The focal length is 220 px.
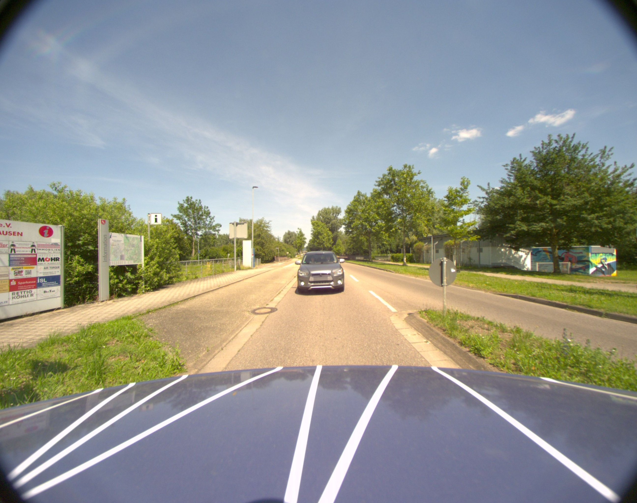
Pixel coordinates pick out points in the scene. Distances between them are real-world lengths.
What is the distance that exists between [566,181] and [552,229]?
401 centimetres

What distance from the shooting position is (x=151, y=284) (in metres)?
8.14

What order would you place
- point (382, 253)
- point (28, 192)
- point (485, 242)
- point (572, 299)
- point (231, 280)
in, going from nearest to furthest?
point (28, 192)
point (572, 299)
point (231, 280)
point (485, 242)
point (382, 253)

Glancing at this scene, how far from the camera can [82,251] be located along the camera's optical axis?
6.49 metres

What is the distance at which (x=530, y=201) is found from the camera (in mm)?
17884

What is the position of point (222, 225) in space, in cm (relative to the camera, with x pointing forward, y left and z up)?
(4609, 2007, 595)

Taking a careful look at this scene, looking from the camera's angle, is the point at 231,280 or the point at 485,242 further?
the point at 485,242

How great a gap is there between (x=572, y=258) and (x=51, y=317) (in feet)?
130

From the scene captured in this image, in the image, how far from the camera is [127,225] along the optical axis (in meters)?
8.15

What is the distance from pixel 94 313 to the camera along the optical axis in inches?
232

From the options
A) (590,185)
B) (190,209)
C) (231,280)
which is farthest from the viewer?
(190,209)

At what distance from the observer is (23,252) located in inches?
193

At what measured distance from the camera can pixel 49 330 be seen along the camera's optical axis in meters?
4.64

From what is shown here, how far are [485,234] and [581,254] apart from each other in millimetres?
13309

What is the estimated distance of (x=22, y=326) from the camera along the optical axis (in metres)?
4.84

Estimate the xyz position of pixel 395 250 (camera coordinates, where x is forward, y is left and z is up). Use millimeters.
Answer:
(60521, -20568, 1018)

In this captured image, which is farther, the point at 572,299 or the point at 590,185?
the point at 590,185

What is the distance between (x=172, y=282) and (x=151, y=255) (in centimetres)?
265

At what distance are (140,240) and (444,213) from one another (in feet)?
63.4

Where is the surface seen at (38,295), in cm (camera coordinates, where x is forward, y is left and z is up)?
(520, 653, -97)

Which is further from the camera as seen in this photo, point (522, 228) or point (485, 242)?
point (485, 242)

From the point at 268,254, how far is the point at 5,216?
129 ft

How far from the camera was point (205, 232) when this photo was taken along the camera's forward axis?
4481cm
